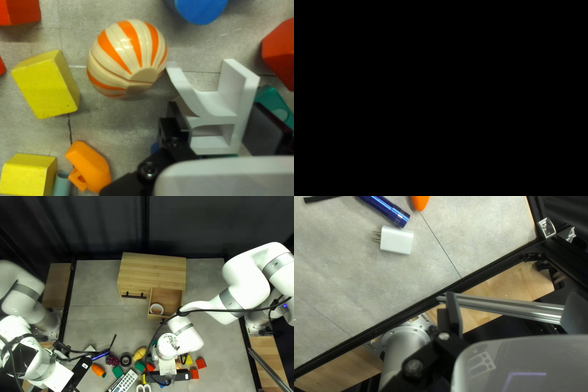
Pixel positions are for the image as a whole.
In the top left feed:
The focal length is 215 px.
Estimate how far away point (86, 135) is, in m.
0.210
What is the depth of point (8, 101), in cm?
19.2
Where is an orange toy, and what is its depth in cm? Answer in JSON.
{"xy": [90, 166], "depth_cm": 19.8}
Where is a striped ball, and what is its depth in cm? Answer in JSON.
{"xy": [127, 58], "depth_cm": 12.4}
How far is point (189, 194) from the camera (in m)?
0.070
